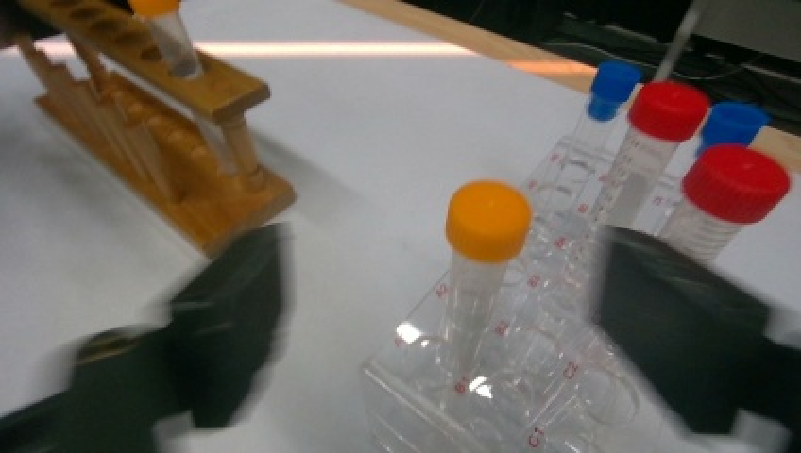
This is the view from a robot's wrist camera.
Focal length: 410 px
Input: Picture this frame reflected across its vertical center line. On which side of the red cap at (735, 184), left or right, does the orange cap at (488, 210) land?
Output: right
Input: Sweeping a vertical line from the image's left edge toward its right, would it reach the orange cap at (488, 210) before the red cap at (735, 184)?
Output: yes
